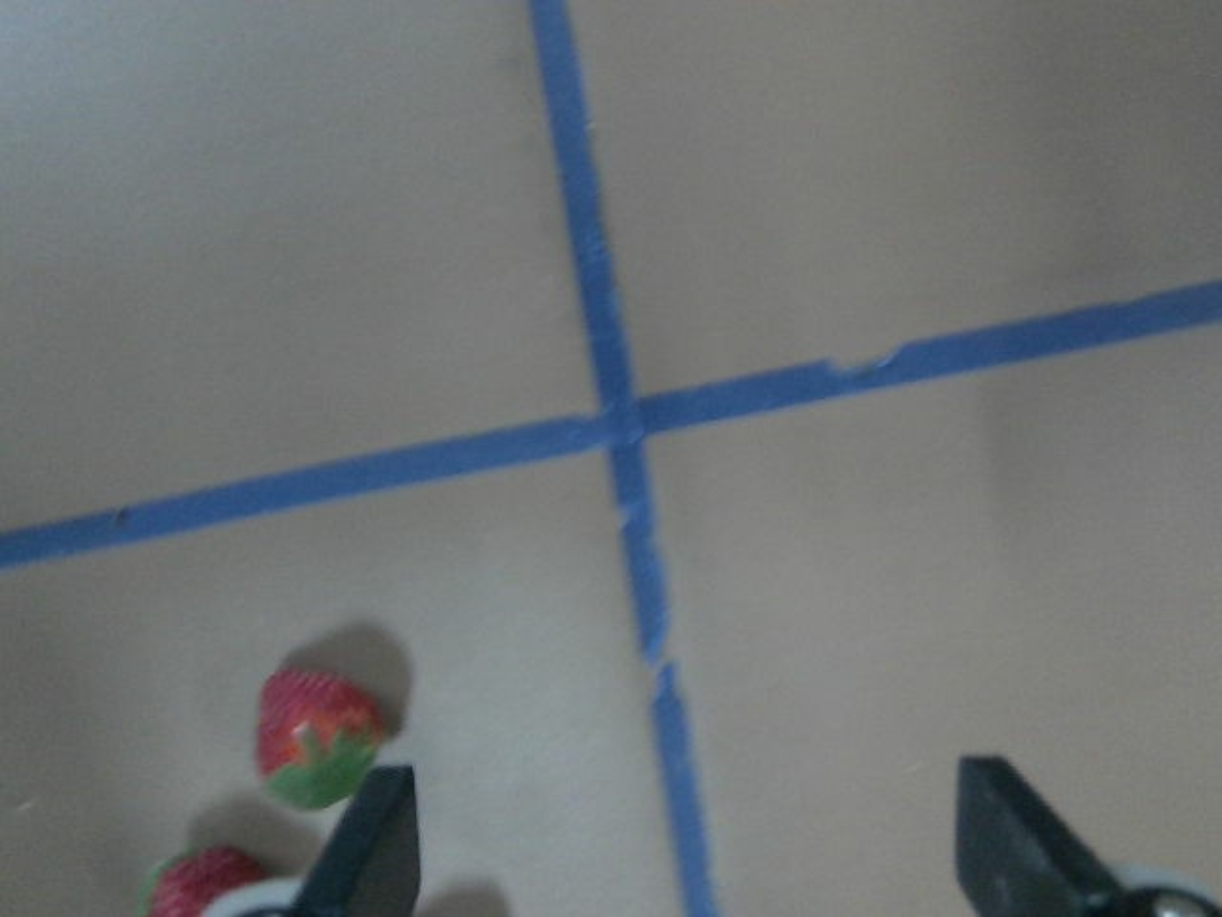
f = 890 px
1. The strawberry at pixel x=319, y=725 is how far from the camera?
around 22.5 centimetres
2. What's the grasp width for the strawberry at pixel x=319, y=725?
around 2.9 centimetres
